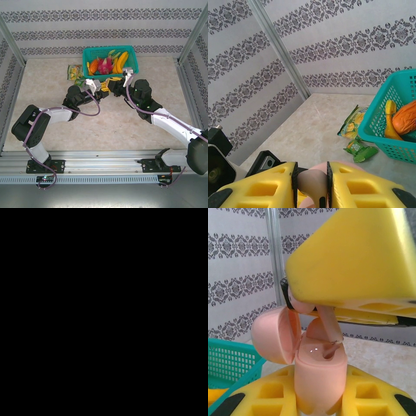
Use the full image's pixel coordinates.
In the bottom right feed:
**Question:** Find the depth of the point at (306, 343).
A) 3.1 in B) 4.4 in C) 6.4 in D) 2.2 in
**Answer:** A

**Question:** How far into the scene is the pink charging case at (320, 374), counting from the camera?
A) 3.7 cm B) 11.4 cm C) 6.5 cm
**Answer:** C

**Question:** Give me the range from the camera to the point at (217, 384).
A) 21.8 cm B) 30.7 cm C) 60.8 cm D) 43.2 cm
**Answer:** D

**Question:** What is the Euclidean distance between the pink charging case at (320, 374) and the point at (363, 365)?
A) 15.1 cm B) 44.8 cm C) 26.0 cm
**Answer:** B

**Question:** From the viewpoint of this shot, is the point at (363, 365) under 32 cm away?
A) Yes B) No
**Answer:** B

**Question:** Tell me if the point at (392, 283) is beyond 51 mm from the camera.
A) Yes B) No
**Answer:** B

